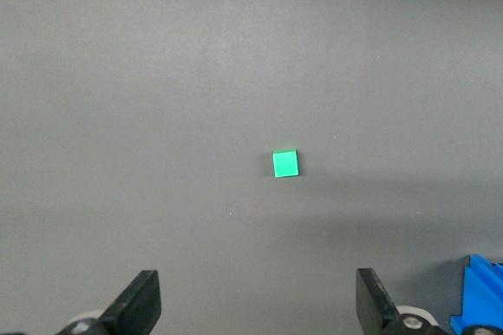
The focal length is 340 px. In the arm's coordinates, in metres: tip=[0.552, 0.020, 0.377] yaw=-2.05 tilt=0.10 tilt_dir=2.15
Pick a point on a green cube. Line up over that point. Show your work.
Green cube: pixel (285, 163)
Spot straight below the gripper: (284, 165)
Offset right in the image ≈ 0.001 m
Offset up in the image ≈ 0.002 m
Image right, in the arm's axes = (cos(yaw), sin(yaw)) = (cos(-2.05), sin(-2.05)) = (-0.461, -0.887)
Image up, in the arm's axes = (-sin(yaw), cos(yaw)) = (0.887, -0.461)
Move = offset right × image right + offset up × image up = 0.001 × (-0.461, -0.887) + 0.002 × (0.887, -0.461) = (0.001, -0.002) m
New position = tip + move = (0.552, 0.020) + (0.001, -0.002) = (0.553, 0.018) m
Distance to move = √(0.001² + (-0.002)²) = 0.002 m
Already lined up (within 0.02 m)? 0.002 < 0.02, so yes
